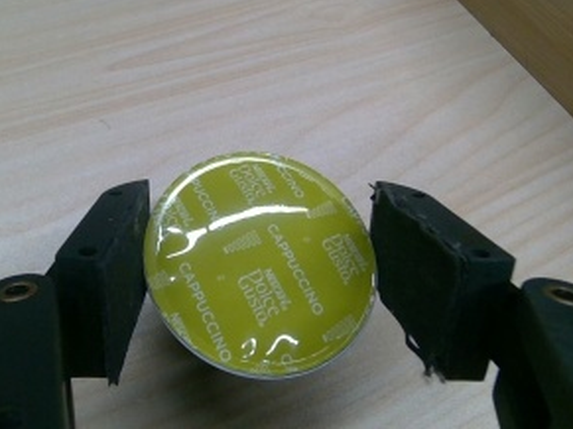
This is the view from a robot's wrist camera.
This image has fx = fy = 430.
[request] Would you mind estimating how wide the round yellow-lidded capsule is?
[reply] about 45 mm
[request] What's the z-distance of the round yellow-lidded capsule from the camera?
[reply] about 82 mm
